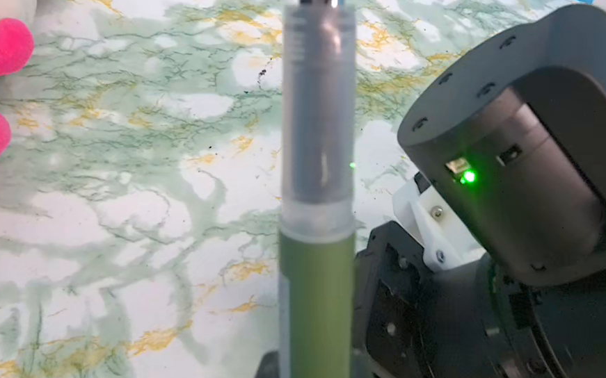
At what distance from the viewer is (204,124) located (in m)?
0.359

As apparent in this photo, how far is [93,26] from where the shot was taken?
0.363 metres

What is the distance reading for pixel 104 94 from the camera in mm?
342

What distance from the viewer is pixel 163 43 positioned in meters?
0.378

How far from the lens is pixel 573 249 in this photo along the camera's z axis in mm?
137

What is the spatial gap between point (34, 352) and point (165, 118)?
0.160 meters

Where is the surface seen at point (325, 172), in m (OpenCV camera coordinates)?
(0.003, -0.003, 0.063)

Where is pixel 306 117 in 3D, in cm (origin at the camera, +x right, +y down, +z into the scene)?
(0.1, -0.9, 6.0)

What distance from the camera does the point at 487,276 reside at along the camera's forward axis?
0.628 feet

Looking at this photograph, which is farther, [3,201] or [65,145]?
[65,145]

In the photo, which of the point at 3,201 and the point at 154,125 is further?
the point at 154,125

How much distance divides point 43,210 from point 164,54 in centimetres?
14.7

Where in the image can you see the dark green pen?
[319,299]

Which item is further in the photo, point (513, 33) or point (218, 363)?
point (218, 363)

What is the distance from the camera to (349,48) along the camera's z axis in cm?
5.8

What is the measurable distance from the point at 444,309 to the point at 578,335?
51 mm

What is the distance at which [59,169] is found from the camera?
0.311 metres

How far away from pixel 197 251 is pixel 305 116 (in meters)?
0.272
